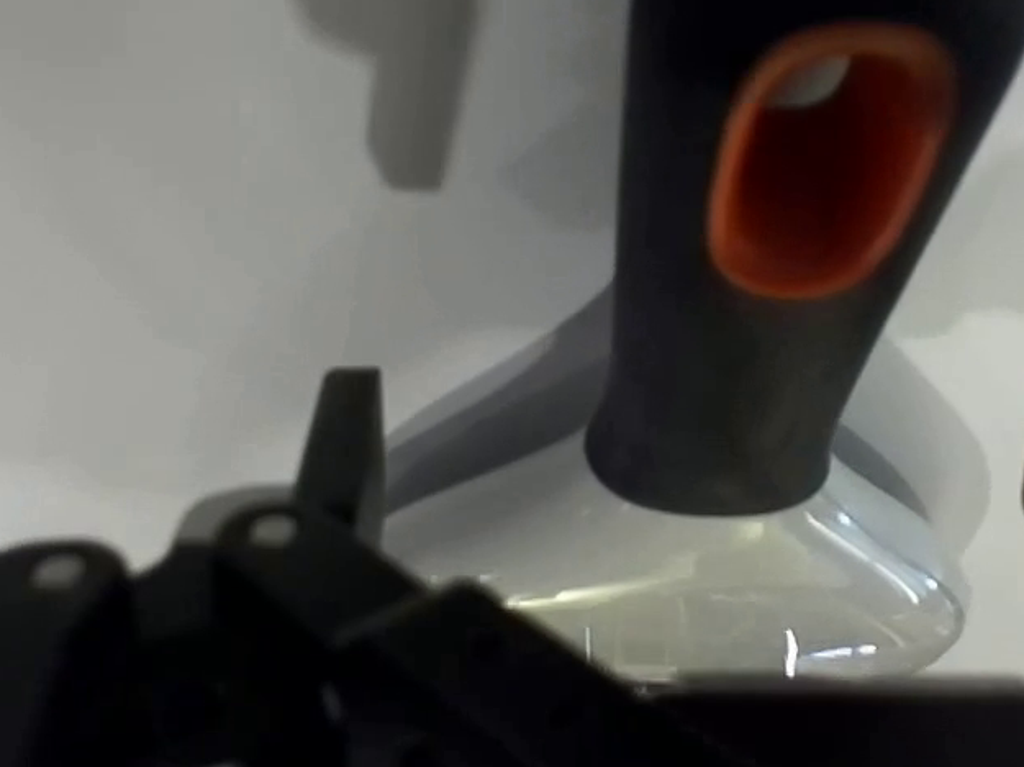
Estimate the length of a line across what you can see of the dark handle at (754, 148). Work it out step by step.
Real size ≈ 3.5 cm
Edge pixels: (626, 106), (942, 211)
Apparent size = √((942 − 626)² + (211 − 106)²) = 333 px
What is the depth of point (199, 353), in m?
0.212
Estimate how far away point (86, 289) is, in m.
0.194
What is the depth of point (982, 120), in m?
0.118
